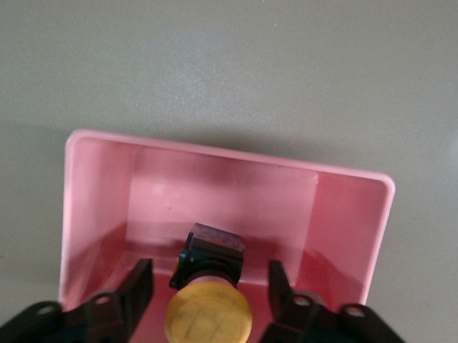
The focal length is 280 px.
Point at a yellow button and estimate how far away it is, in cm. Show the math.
Pixel: (209, 312)
Opposite edges: (166, 312), (250, 312)
Size in pixels = 250 - 166 = 84 px
Actual size ~ 3.6 cm
Depth = focal length * actual size / size in pixels = 280 * 3.6 / 84 = 12.0 cm
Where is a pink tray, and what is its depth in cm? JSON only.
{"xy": [137, 192], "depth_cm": 18.6}
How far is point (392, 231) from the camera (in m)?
0.204
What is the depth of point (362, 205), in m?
0.143
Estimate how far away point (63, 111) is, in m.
0.176
